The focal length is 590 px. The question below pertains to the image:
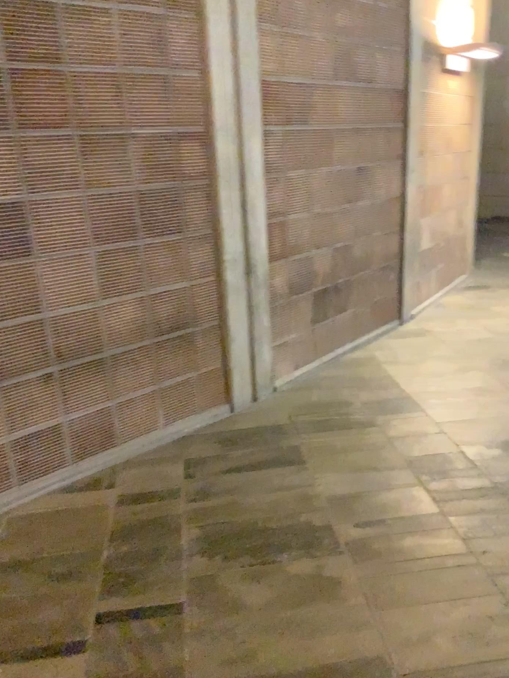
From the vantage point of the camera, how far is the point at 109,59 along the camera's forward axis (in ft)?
8.25

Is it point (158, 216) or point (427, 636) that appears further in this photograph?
point (158, 216)

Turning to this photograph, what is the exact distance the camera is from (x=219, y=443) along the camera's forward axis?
3088 millimetres

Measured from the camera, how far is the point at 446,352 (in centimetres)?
418

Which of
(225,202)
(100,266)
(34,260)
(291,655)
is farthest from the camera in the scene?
(225,202)

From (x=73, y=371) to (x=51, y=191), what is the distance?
81 cm

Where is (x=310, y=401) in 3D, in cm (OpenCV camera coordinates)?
(34, 38, 352)

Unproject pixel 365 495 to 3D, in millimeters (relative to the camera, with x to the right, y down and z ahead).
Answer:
(486, 683, 2564)

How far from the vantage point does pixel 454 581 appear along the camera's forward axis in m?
2.04

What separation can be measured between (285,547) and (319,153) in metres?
2.37

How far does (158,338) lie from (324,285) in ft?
4.42

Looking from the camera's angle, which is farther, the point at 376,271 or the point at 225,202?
the point at 376,271

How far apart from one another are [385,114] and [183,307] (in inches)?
86.3

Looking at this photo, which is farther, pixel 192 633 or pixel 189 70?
pixel 189 70

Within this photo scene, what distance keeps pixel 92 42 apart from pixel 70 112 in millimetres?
303

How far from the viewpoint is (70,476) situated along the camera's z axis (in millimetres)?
2790

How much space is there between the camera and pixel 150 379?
3.03m

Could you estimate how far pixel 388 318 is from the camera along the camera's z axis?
472 centimetres

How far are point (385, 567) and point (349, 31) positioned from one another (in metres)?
3.10

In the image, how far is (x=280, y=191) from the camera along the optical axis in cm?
339

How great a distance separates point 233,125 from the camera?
302cm

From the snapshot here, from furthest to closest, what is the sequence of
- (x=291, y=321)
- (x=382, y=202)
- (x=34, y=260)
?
(x=382, y=202) > (x=291, y=321) > (x=34, y=260)

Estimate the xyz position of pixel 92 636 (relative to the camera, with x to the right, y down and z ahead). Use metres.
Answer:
(-0.52, 0.95, 1.89)
